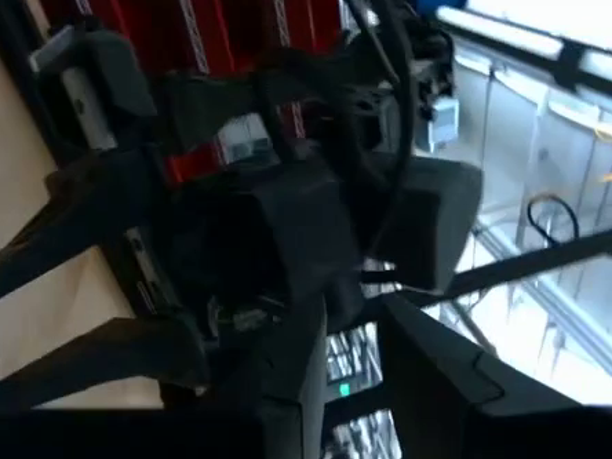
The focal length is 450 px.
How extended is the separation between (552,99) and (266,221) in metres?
3.376

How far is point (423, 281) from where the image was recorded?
20.5 centimetres

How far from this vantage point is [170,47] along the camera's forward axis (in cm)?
148.8

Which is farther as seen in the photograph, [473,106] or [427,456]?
[473,106]

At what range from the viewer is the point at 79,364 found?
16.4 cm

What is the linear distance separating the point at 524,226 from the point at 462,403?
3.629m

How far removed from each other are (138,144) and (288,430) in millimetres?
152

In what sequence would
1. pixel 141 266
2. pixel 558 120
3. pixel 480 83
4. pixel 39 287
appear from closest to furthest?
pixel 141 266 < pixel 39 287 < pixel 558 120 < pixel 480 83

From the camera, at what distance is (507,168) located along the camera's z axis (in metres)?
3.417

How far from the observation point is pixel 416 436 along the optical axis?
3.06 inches

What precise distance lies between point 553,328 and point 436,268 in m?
3.446

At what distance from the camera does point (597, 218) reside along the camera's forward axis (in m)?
2.784

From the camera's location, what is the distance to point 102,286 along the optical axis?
1.612ft

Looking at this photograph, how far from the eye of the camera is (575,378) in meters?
2.993

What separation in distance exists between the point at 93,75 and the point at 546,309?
3.423m

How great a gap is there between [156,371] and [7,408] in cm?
5.0

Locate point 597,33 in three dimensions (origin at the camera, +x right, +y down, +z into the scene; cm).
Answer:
(174.8, -117.3, 265.3)

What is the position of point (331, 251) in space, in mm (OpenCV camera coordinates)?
(10, 9, 173)

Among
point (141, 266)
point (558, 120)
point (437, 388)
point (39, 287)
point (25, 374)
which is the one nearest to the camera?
point (437, 388)

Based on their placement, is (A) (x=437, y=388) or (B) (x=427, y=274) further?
(B) (x=427, y=274)

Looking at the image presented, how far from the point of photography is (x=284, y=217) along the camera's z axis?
0.533ft

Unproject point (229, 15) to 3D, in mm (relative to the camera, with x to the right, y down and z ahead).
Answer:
(-268, -750, 1572)

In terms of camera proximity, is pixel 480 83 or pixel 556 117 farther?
pixel 480 83
